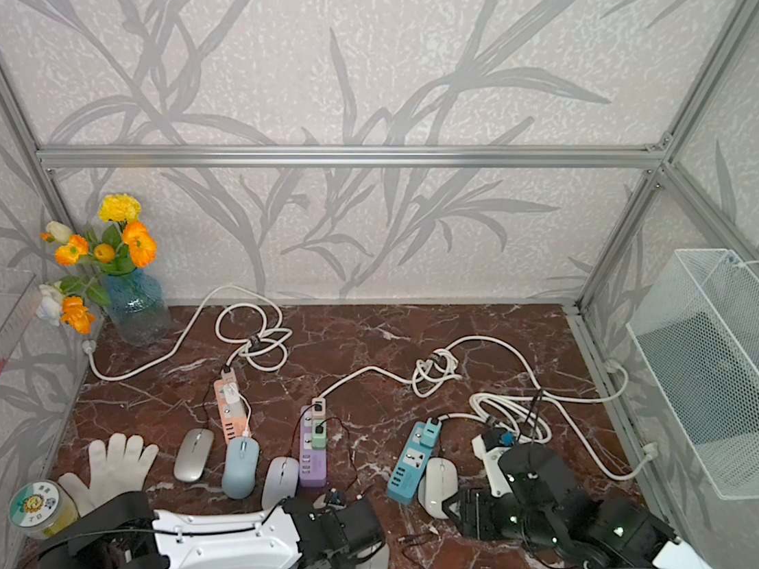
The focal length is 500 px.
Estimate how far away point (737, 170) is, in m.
0.827
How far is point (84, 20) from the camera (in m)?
0.804
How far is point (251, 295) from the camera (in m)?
1.223
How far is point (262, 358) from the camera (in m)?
1.114
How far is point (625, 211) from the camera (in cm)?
107.2
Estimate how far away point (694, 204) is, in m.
0.874
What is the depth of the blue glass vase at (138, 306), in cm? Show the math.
Edges: (110, 311), (165, 302)
True size ~ 11.5 cm
Size in the image = sqrt((165 - 110)**2 + (311 - 302)**2) = 56 px
Distance = focal length * true size / size in the image = 500 * 11.5 / 56 = 102.7 cm
